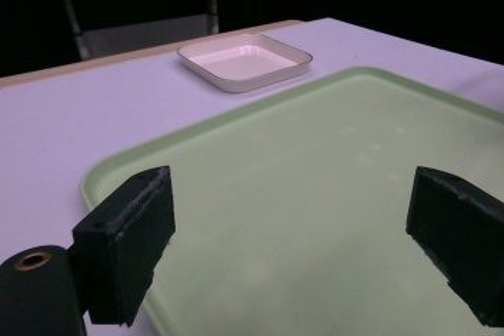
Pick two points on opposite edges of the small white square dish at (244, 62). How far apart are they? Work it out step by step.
True span ≈ 16.1 cm
Opposite edges: (195, 71), (306, 52)
Span in the image = sqrt((306 - 195)^2 + (71 - 52)^2) = 113 px
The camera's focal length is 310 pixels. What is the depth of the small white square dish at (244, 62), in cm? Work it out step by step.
Depth = focal length * true span / span in the image = 310 * 16.1 / 113 = 44.2 cm
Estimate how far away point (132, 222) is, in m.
0.067
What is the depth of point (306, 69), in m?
0.424
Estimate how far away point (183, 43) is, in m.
0.576
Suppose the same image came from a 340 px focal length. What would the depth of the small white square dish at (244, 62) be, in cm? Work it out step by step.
Depth = focal length * true span / span in the image = 340 * 16.1 / 113 = 48.4 cm
